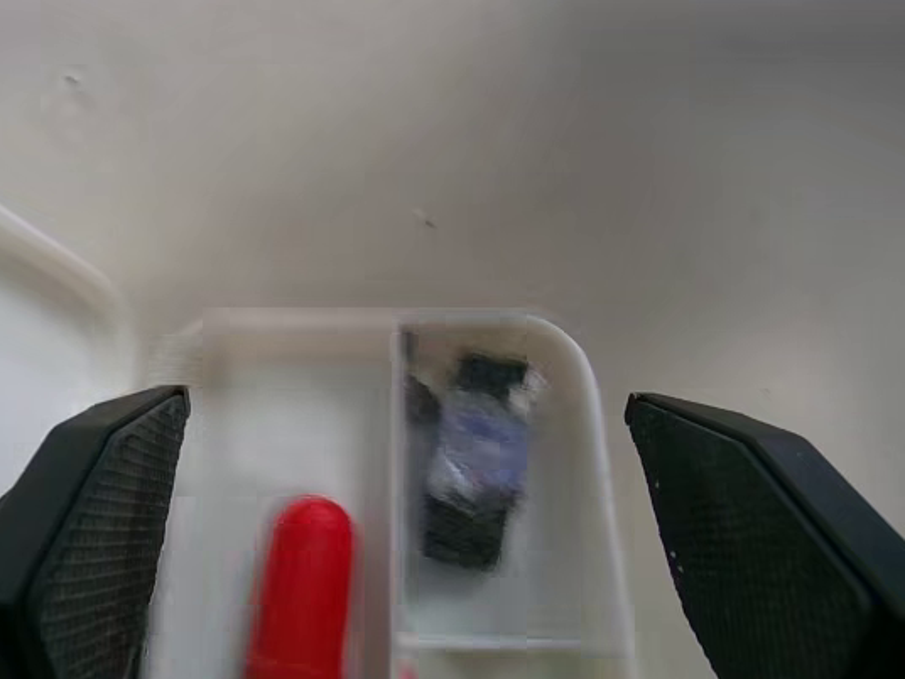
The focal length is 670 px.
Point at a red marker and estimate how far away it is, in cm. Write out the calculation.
Pixel: (298, 598)
Edge pixels: (253, 628), (345, 639)
Apparent size = √((345 − 253)² + (639 − 628)²) = 93 px
True size ≈ 1.9 cm
Distance from the camera = focal length × true size ÷ apparent size = 670 × 1.9 ÷ 93 = 13.7 cm
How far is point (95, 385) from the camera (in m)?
0.162
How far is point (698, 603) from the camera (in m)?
0.081
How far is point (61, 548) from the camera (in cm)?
6.0
